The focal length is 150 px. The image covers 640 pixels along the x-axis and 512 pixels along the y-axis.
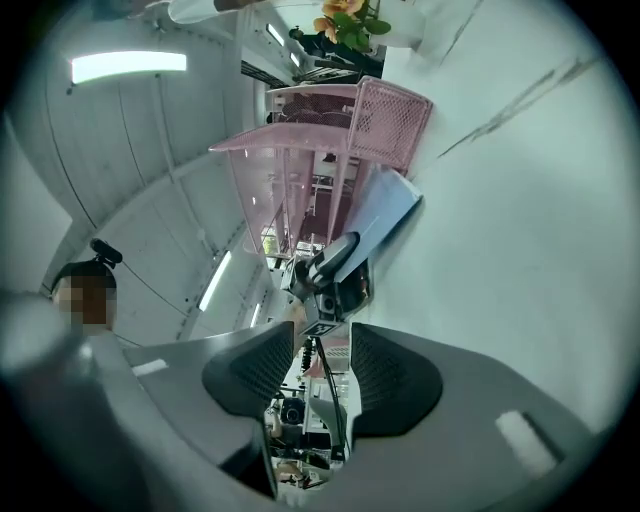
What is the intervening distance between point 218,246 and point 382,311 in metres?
3.41

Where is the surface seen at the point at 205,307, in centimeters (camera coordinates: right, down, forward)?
(-184.4, 89.7, 198.5)

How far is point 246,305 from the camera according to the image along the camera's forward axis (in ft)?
14.18

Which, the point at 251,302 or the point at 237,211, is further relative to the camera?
the point at 251,302

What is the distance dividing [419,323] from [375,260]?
0.14 meters

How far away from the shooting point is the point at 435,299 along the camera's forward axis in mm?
110

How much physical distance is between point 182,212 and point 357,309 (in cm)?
264.3

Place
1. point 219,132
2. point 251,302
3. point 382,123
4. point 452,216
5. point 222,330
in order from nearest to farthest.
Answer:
point 452,216
point 382,123
point 219,132
point 222,330
point 251,302

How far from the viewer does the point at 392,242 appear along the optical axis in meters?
0.20

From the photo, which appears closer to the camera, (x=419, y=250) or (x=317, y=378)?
(x=419, y=250)

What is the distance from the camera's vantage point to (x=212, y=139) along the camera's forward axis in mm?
1897

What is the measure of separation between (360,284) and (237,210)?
3840 millimetres

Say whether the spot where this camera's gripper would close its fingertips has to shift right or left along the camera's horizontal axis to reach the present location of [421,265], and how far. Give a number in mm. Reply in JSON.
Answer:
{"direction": "right", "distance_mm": 108}

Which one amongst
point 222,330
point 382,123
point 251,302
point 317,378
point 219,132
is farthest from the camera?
point 251,302

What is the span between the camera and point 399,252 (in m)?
0.18

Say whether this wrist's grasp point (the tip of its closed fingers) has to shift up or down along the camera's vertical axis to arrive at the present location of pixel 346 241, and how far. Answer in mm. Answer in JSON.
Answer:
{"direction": "up", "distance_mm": 67}

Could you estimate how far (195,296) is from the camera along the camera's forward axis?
7.085ft

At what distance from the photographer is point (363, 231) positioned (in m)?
0.22

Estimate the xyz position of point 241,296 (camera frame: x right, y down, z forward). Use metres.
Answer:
(-2.362, 1.339, 4.077)

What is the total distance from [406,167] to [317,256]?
0.19 m

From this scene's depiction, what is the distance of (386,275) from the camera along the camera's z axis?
0.21 metres

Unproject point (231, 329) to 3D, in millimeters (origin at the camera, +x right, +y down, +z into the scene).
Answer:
(-2459, 2142, 3519)

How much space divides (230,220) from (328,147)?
360.8 centimetres

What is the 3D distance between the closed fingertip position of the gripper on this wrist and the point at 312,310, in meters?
0.12

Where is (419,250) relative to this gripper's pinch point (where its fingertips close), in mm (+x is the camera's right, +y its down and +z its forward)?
(110, -54, 37)

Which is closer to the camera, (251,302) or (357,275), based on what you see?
(357,275)

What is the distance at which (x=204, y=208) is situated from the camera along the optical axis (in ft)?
7.20
